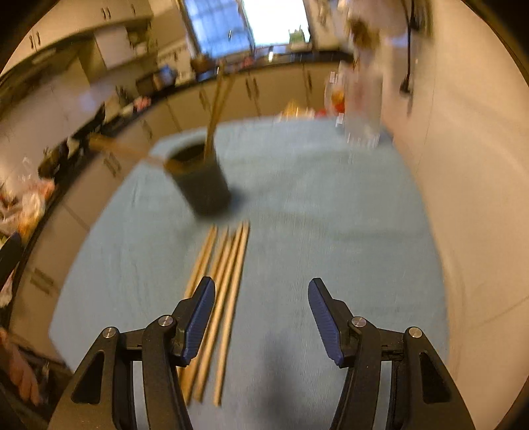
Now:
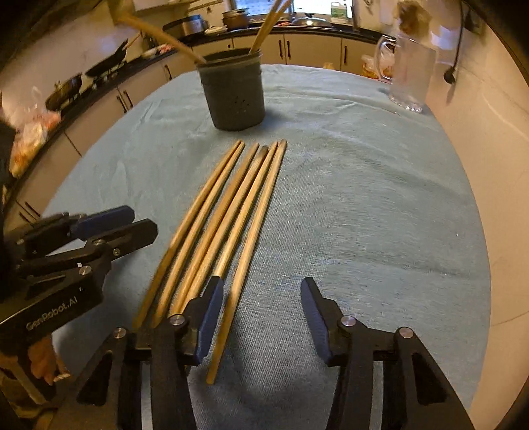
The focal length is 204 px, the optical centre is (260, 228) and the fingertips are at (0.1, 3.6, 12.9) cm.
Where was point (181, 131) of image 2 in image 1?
[167, 216]
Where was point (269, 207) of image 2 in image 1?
[240, 288]
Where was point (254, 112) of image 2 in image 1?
[221, 197]
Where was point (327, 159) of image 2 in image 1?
[283, 234]
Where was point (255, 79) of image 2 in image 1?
[215, 172]
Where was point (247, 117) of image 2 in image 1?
[216, 202]
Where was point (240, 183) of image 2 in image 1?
[217, 269]
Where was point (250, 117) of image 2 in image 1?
[219, 201]
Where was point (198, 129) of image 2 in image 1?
[180, 214]
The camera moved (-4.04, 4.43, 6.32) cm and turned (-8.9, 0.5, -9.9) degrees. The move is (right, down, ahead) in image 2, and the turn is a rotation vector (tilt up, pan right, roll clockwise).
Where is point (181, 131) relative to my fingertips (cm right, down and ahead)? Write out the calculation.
In image 1: (167, 216)
Lens distortion: too large to triangulate
Estimated depth ≈ 25.7 cm
Right of the camera ≈ -11.5 cm
Down from the camera ≈ -14.1 cm
From the fingertips = (right, down, depth) - fingertips = (-11.5, -14.1, 25.7) - (0.1, 3.6, 12.9) = (-11.6, -17.7, 12.8) cm
Between the fingers? no
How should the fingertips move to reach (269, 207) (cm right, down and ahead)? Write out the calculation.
In image 1: (240, 288)
Lens distortion: small
Without the rotation = (240, 288) rotated by (8.9, -0.5, 9.9) degrees = (232, 251)
Parallax in y = 251 - 207 = 44 px
Pixels from centre = 251 - 228 = 23 px
Depth = (focal length × move down - pixels from centre × move ahead) / parallax = (204 × 4.43 - 23 × 6.32) / 44 = (903.72 - 145.36) / 44 = 758.36 / 44 = 17.2 cm
Right of the camera = (x - centre x) × depth / focal length = (269 - 260) × 17.2 / 204 = 0.8 cm
Down from the camera = (y - centre y) × depth / focal length = (207 - 228) × 17.2 / 204 = -1.8 cm
From the fingertips = (right, down, depth) - fingertips = (0.8, -1.8, 17.2) - (0.1, 3.6, 12.9) = (0.7, -5.4, 4.3) cm
Between the fingers? no
